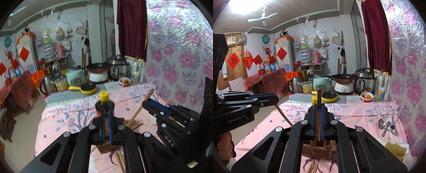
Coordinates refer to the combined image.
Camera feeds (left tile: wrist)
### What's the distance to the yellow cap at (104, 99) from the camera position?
Around 11 inches.

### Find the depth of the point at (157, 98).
Around 24 inches.

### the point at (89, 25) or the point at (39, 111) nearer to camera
The point at (39, 111).

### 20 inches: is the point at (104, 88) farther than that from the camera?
Yes.

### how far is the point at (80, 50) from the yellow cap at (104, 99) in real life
Around 89 inches.

